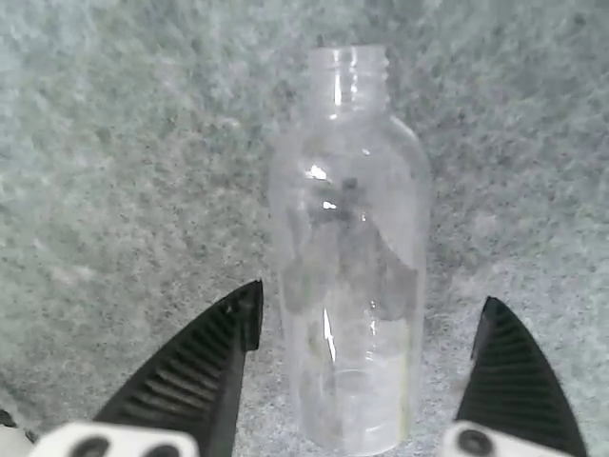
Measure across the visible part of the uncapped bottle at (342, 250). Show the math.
True size ~ 5.1 cm
Edges: (273, 250), (425, 250)
Apparent size = 425 - 273 = 152 px
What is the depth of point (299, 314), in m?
0.147
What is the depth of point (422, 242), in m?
0.141
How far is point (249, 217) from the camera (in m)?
0.141
